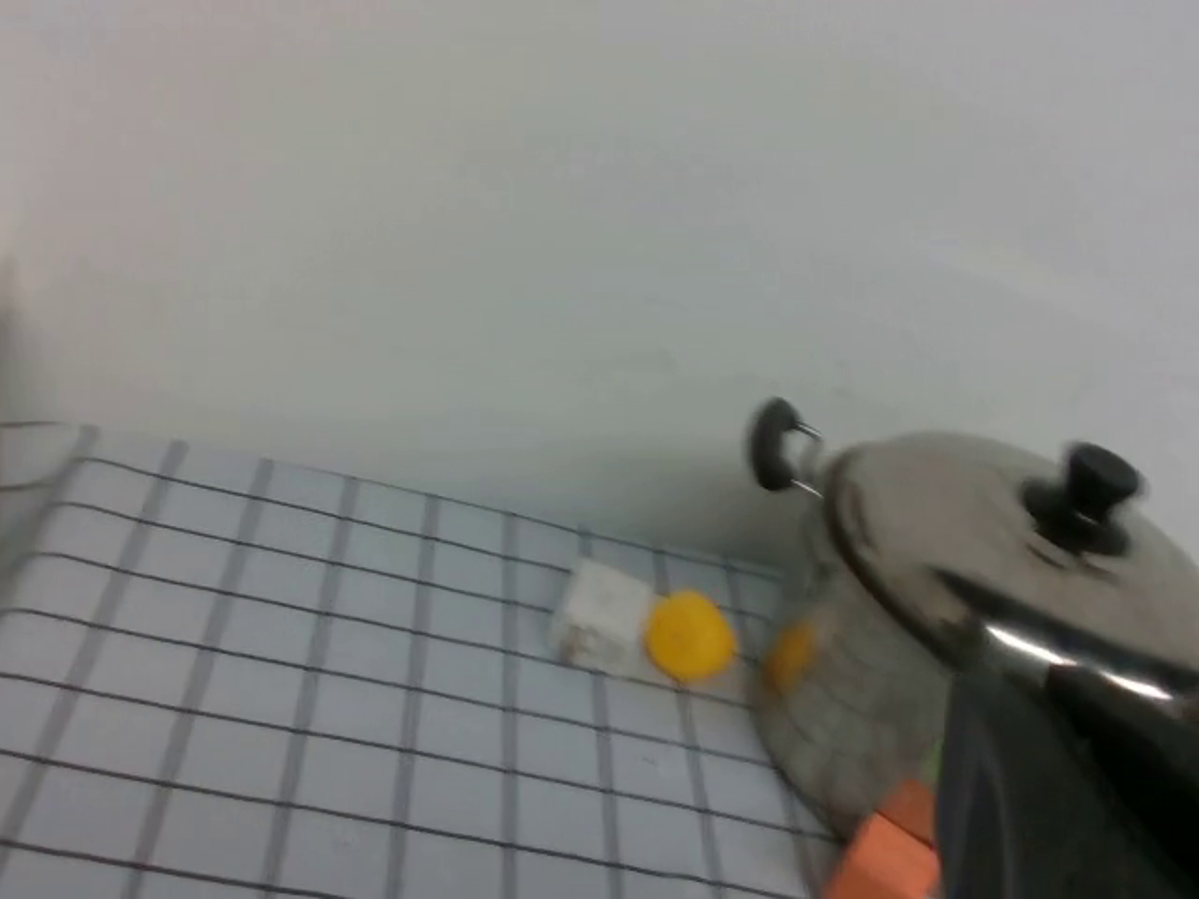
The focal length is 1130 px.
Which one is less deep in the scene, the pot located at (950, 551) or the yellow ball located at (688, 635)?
Should be the pot.
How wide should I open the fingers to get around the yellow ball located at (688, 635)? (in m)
About 0.047 meters, judging by the image.
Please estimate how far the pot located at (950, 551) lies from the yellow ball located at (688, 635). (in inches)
About 6.4 inches apart.
